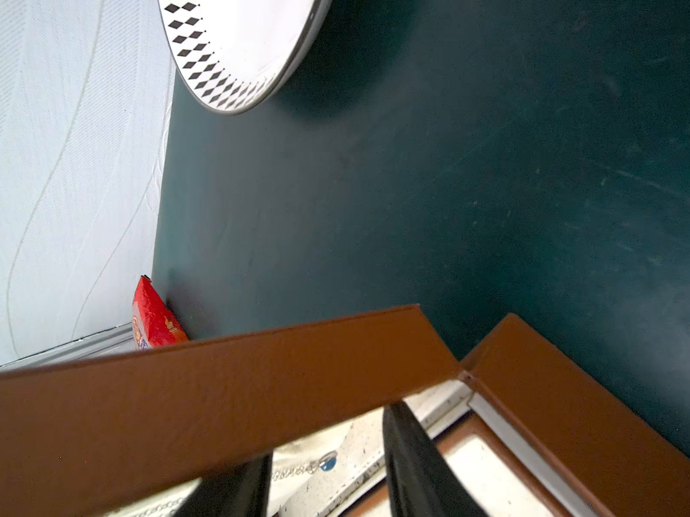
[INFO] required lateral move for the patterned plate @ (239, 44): Left
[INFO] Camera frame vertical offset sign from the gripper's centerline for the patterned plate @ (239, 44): Up
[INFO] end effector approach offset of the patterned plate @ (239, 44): 21.6 centimeters
